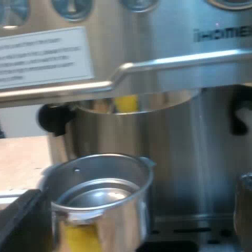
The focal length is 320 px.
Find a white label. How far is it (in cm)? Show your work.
Location: (27, 58)
Opposite edges: (21, 34), (29, 87)
Span in the image = √((29 − 21)² + (87 − 34)²) = 54 px
Real span ≈ 2.6 cm
Distance = focal length × real span ÷ span in the image = 320 × 2.6 ÷ 54 = 15.4 cm
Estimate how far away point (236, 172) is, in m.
0.306
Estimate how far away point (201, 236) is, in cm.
29.8
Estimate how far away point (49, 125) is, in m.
0.285
